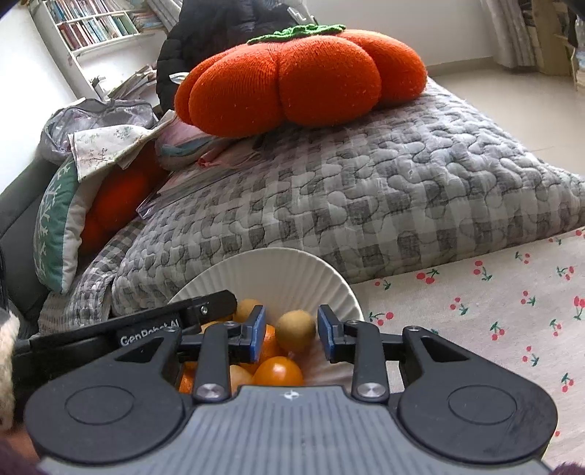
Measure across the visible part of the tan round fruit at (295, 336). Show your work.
Physical size ≈ 2.8 cm
Endpoints: (293, 310), (297, 354)
Apparent size = √((297 − 293)² + (354 − 310)²) = 44 px
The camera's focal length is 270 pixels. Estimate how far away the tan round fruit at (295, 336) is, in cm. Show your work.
Distance = focal length × physical size ÷ apparent size = 270 × 2.8 ÷ 44 = 17.2 cm
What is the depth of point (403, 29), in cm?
131.8
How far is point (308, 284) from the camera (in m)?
0.190
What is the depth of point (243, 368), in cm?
16.5
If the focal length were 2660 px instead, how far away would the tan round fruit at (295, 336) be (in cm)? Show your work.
Distance = focal length × physical size ÷ apparent size = 2660 × 2.8 ÷ 44 = 169.3 cm
